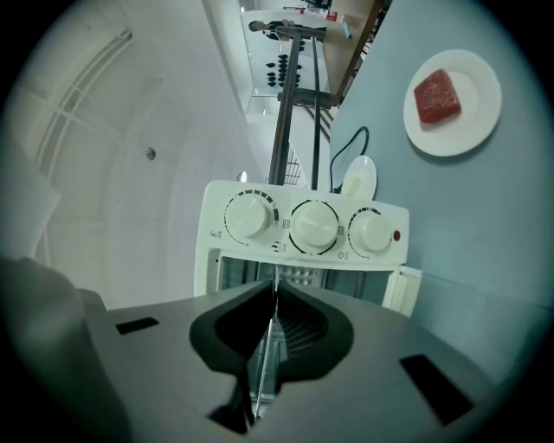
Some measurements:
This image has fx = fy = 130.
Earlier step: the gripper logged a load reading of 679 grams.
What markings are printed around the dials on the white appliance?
Dark curved scale marks

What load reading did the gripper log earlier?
679 grams

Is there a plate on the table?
Yes, there is a plate on the table.

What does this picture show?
A gripper's wrist camera looks at a white appliance with three knobs on a blue-grey table, next to a white plate holding a red block-shaped item.

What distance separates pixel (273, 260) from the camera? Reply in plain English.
0.122 m, roughly.

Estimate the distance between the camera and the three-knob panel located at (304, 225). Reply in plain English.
Looks like 0.118 m.

